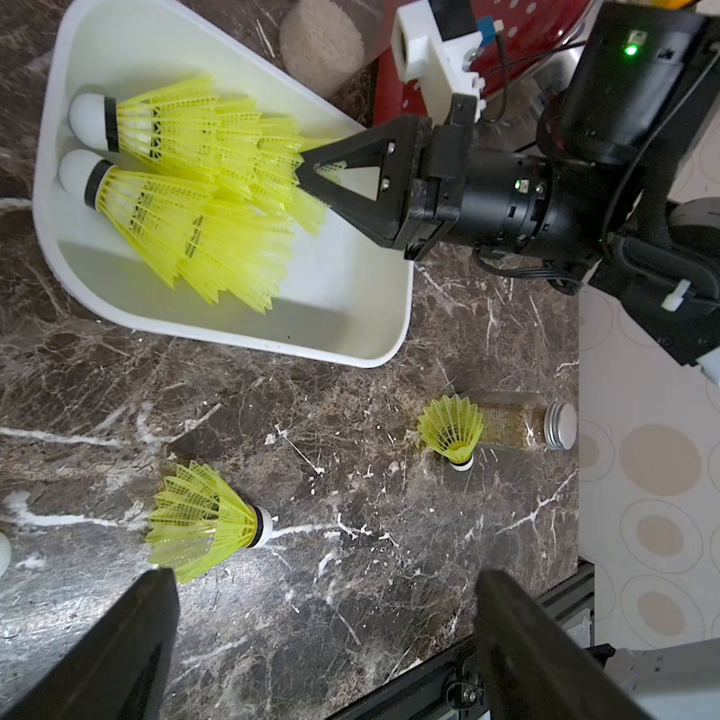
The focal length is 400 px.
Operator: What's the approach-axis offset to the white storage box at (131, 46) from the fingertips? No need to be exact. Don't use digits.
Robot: Twenty centimetres.
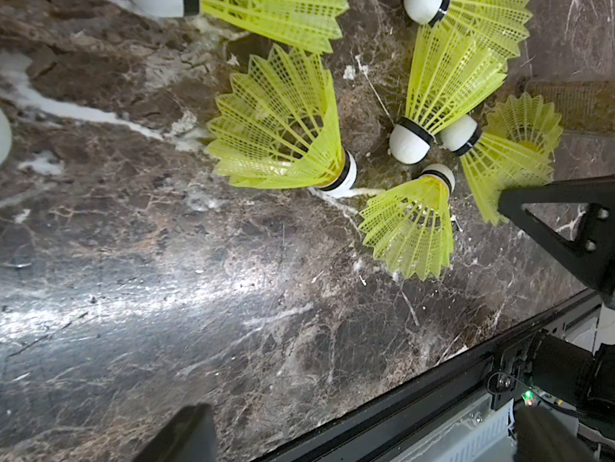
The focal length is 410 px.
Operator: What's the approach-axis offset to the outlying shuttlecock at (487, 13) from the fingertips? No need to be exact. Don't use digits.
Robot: Twenty-two centimetres.
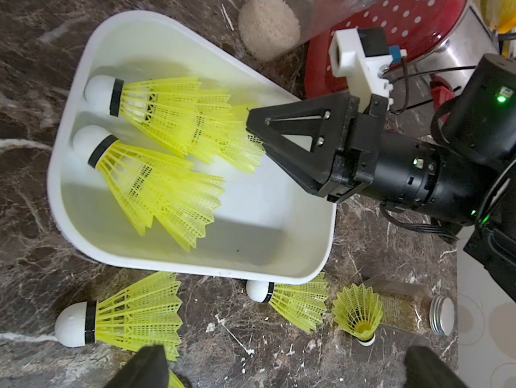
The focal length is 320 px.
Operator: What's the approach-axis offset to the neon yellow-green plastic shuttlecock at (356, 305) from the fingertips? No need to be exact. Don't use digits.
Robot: Twenty-four centimetres.
